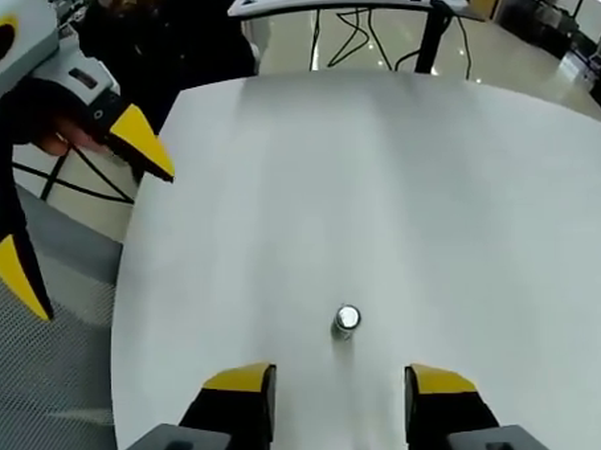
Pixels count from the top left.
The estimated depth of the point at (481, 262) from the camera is 0.214 meters.
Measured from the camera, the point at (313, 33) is 1.983 meters away.
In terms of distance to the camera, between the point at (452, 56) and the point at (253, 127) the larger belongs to the point at (452, 56).
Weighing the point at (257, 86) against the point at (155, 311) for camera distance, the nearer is the point at (155, 311).
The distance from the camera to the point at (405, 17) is 2.346 meters.
